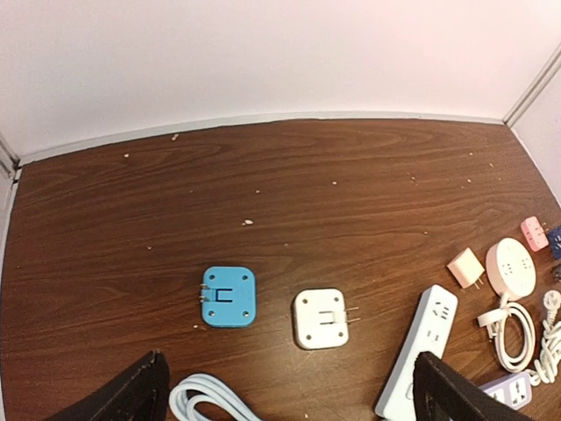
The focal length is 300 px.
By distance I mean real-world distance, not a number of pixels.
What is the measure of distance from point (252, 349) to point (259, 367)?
2.1 cm

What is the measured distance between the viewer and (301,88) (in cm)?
44.8

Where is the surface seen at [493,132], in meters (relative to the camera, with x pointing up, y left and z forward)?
(0.215, -0.515, 0.593)

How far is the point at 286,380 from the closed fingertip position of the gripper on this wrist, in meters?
0.222

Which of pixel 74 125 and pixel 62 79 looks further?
pixel 74 125

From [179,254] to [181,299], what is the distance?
0.178 ft

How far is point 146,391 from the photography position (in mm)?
76

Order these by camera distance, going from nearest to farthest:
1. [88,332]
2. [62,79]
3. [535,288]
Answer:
[88,332] → [62,79] → [535,288]

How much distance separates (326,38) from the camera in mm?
378

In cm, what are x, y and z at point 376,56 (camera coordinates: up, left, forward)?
(26.9, -14.7, 42.4)

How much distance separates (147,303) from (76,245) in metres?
0.130

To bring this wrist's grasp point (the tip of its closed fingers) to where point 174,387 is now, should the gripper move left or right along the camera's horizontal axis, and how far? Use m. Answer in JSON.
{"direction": "left", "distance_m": 0.118}

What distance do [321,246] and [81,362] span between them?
323 millimetres

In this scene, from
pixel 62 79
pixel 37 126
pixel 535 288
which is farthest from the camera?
pixel 535 288

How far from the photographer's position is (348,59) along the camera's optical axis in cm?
41.8

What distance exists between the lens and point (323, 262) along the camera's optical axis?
356mm

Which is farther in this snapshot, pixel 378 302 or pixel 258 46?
pixel 258 46

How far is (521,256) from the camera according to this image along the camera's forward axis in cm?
37.8

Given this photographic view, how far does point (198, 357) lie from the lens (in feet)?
0.913

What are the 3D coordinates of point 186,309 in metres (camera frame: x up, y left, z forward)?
(-0.099, 0.112, 0.302)

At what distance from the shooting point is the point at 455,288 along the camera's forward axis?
365mm

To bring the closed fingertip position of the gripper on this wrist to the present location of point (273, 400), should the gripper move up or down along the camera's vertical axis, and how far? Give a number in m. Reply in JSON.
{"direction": "down", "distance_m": 0.136}

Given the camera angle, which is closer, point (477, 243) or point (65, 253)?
point (65, 253)

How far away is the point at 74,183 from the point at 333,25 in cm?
44.1

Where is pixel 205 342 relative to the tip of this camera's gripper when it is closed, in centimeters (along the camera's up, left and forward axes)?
(-7.9, 8.9, 19.5)

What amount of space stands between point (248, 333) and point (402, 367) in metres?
0.174

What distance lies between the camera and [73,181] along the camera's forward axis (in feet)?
1.159
